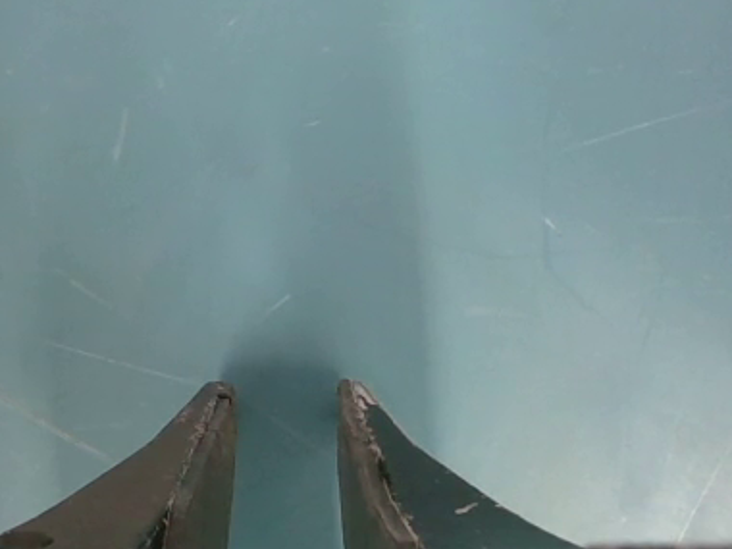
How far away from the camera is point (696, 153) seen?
0.519ft

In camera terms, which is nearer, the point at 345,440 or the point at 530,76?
the point at 345,440

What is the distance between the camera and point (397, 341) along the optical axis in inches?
6.05

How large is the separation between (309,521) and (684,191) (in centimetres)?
10.0

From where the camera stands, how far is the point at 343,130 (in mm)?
155

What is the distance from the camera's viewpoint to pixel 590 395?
155 millimetres

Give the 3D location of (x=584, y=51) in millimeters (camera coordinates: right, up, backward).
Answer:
(43, 45, -158)

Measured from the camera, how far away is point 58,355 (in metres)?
0.150

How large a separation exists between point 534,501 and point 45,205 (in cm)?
11.7

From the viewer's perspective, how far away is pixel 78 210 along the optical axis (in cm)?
15.1

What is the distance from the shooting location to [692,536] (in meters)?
0.155

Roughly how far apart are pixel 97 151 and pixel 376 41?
6.2cm

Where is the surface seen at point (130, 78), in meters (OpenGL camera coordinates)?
(-0.049, 0.041, -0.153)

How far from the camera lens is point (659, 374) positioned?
15.6 cm

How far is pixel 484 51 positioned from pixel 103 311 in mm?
94

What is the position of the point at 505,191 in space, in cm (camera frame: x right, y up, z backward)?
(2.8, 1.6, -15.6)

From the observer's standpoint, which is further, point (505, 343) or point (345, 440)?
point (505, 343)

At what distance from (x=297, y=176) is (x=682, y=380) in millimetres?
87

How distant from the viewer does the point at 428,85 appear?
0.156 metres

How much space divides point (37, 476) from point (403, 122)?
0.105 m
